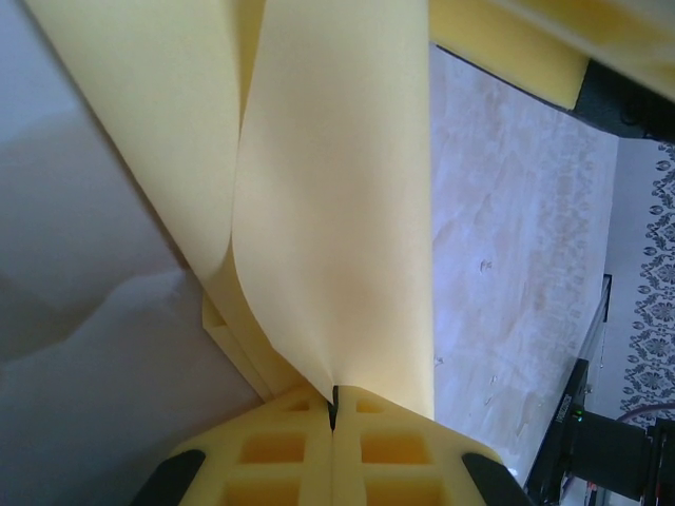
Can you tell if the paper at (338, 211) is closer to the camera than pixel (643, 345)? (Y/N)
Y.

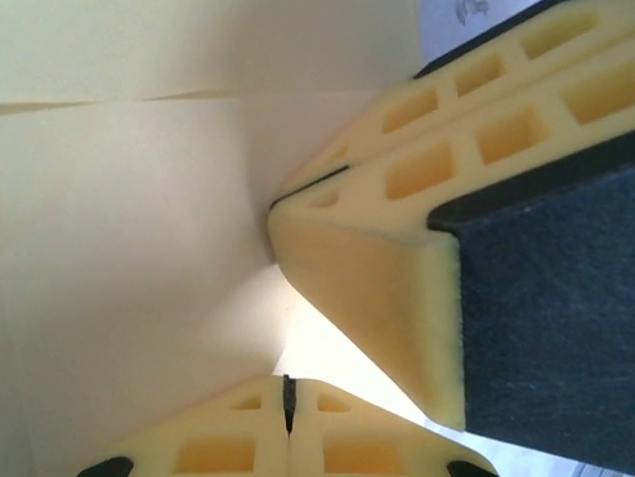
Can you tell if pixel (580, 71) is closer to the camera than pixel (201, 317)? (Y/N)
Y.

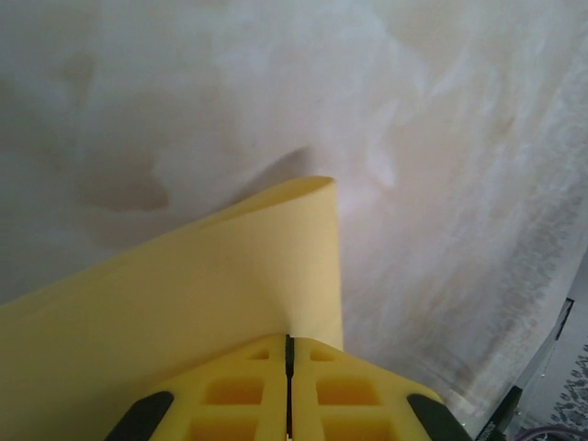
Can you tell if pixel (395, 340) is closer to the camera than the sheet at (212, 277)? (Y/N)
N.

